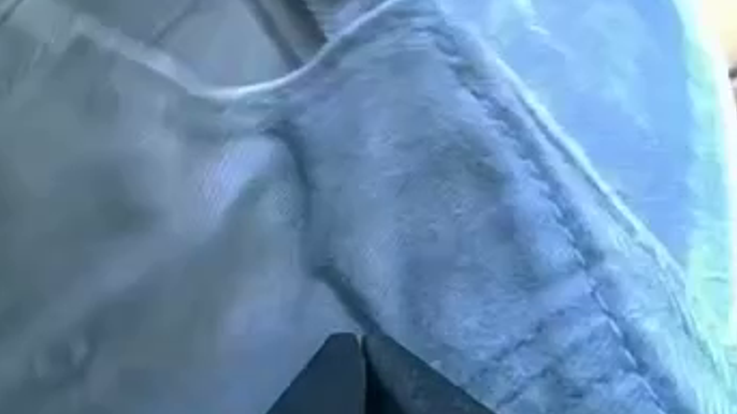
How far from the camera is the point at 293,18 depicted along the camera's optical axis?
0.19m

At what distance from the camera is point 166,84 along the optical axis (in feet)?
0.63

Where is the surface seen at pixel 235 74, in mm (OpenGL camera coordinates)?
(-37, 37, -191)

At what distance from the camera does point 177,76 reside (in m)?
0.19

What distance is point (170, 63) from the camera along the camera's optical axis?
0.19 m

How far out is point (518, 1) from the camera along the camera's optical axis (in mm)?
184

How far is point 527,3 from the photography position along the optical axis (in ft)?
0.60

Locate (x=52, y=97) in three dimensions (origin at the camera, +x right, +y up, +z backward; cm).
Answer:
(-8.9, 3.1, -18.9)

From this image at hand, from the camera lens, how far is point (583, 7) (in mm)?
186

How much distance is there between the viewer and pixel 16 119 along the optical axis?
189 millimetres

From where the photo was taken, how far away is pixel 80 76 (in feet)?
0.62
